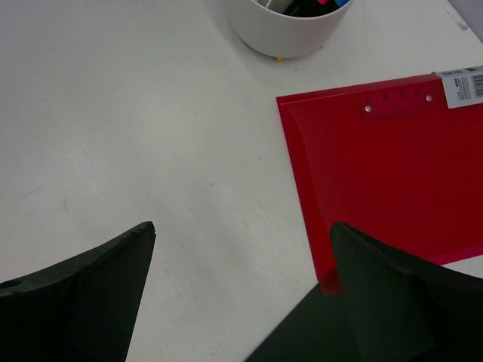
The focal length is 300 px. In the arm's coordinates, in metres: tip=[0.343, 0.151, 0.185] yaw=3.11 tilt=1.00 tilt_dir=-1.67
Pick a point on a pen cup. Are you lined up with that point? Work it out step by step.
Pen cup: at (275, 34)
Going straight down, the gripper lands at: (225, 230)
Gap right in the picture: about 0.050 m
Gap up in the picture: about 0.209 m
Picture right, in the arm's axes = (cos(yaw), sin(yaw)) = (cos(3.11), sin(3.11)) = (-1.000, 0.032)
Picture up, in the arm's axes = (-sin(yaw), cos(yaw)) = (-0.032, -1.000)
Move = gap right * picture right + gap up * picture up = 0.050 * (-1.000, 0.032) + 0.209 * (-0.032, -1.000) = (-0.057, -0.207) m
Target = tip + move = (0.343, 0.151) + (-0.057, -0.207) = (0.286, -0.056) m
Length of the move = sqrt((-0.057)^2 + (-0.207)^2) = 0.215 m
Lined up (within 0.02 m)? 0.215 >= 0.02, so no
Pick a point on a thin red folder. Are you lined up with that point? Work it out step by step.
Thin red folder: at (393, 170)
Going straight down, the gripper lands at: (225, 230)
Gap right in the picture: about 0.211 m
Gap up in the picture: about 0.074 m
Picture right, in the arm's axes = (cos(yaw), sin(yaw)) = (cos(3.11), sin(3.11)) = (-1.000, 0.032)
Picture up, in the arm's axes = (-sin(yaw), cos(yaw)) = (-0.032, -1.000)
Move = gap right * picture right + gap up * picture up = 0.211 * (-1.000, 0.032) + 0.074 * (-0.032, -1.000) = (-0.213, -0.067) m
Target = tip + move = (0.343, 0.151) + (-0.213, -0.067) = (0.130, 0.084) m
Length of the move = sqrt((-0.213)^2 + (-0.067)^2) = 0.223 m
Lined up (within 0.02 m)? 0.223 >= 0.02, so no
